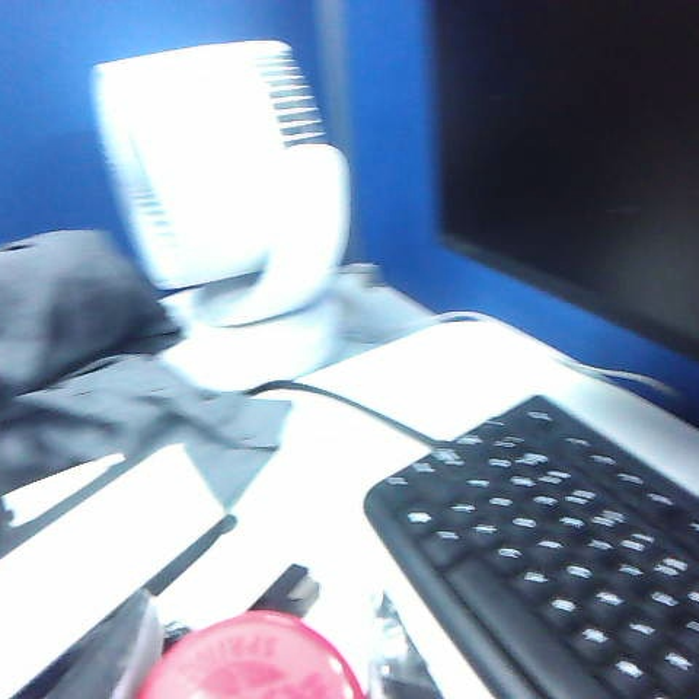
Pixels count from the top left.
How far past the fingertips, in the pointing direction, is the keyboard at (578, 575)?
around 15.1 centimeters
I need to line up with the white fan. How far sideways?
left: 6.7 centimeters
What is the forward (approach-axis) distance from the jaw tips to the white fan?
around 42.0 centimeters
how far is the keyboard off the gripper centerline, left or right?
right: 12.6 centimeters
